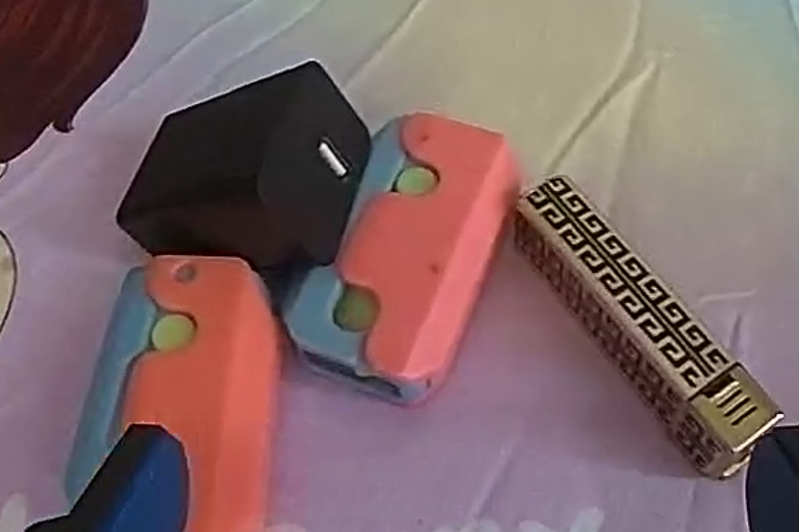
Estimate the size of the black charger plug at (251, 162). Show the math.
Real size: about 4.6 cm
Opposite edges: (218, 255), (286, 70)
Size in the image = sqrt((286 - 218)^2 + (255 - 70)^2) = 197 px
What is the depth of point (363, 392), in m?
0.191
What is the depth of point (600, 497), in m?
0.176
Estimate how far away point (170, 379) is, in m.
0.173
